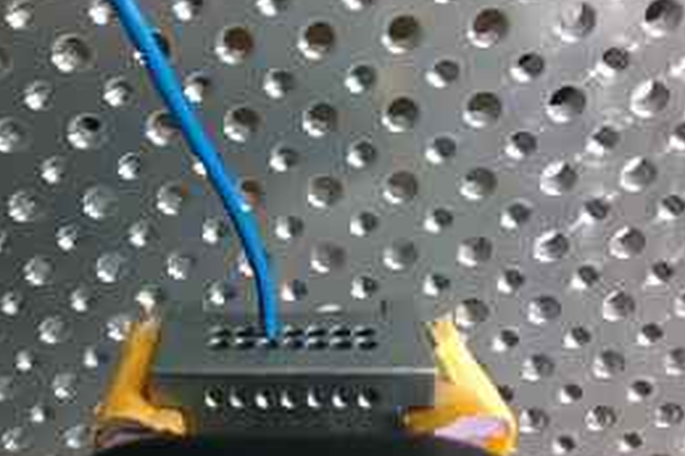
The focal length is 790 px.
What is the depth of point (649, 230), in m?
0.213
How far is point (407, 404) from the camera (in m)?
0.115
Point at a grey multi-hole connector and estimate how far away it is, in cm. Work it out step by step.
Location: (333, 378)
Edge pixels: (151, 370), (435, 367)
Span in the image = sqrt((435 - 151)**2 + (370 - 367)**2) = 284 px
Physical span ~ 4.1 cm
Distance = focal length * physical span / span in the image = 790 * 4.1 / 284 = 11.4 cm
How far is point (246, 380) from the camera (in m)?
0.114
